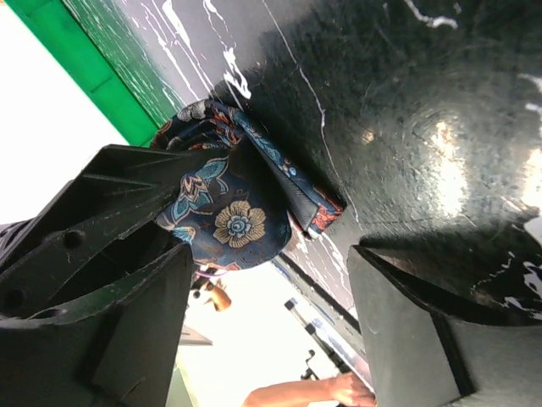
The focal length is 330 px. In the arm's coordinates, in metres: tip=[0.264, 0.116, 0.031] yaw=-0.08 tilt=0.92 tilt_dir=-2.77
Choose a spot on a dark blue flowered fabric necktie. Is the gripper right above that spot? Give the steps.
Dark blue flowered fabric necktie: pixel (234, 203)
Spot straight below the gripper: (305, 220)
Offset right in the image ≈ -0.026 m
Offset up in the image ≈ 0.007 m
Image right, in the arm's axes = (cos(yaw), sin(yaw)) = (cos(-0.08), sin(-0.08)) = (0.997, -0.080)
Image up, in the arm's axes = (-sin(yaw), cos(yaw)) = (0.080, 0.997)
Move = offset right × image right + offset up × image up = -0.026 × (0.997, -0.080) + 0.007 × (0.080, 0.997) = (-0.025, 0.009) m
Goal = tip + move = (0.264, 0.116) + (-0.025, 0.009) = (0.239, 0.125) m
Length of the move = √((-0.025)² + 0.009²) = 0.027 m
Lined up (within 0.02 m)? 0.027 ≥ 0.02, so no
